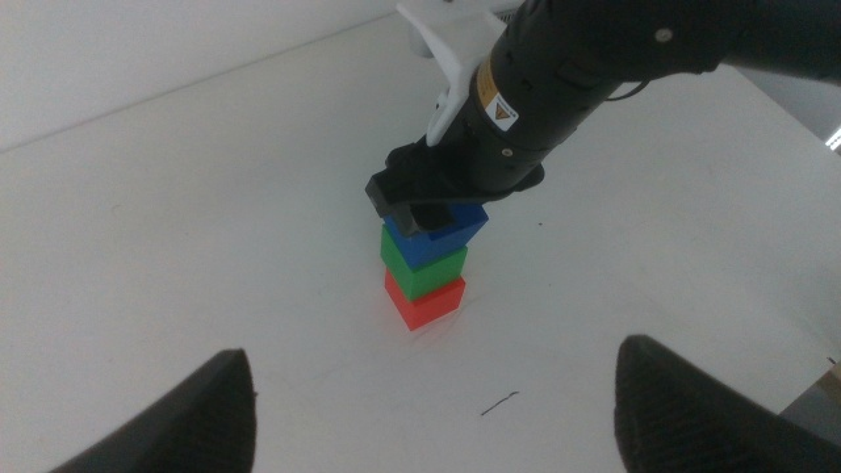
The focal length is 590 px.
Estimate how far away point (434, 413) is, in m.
0.49
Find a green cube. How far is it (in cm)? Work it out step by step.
Position in the image: (422, 280)
Endpoints: (382, 258), (455, 278)
Size in pixels = sqrt((455 - 382)^2 + (278 - 258)^2) = 76 px
Actual size ≈ 6.2 cm
Distance from the camera = focal length * actual size / size in pixels = 590 * 6.2 / 76 = 48.1 cm
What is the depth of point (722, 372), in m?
0.52
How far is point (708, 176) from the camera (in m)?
0.65
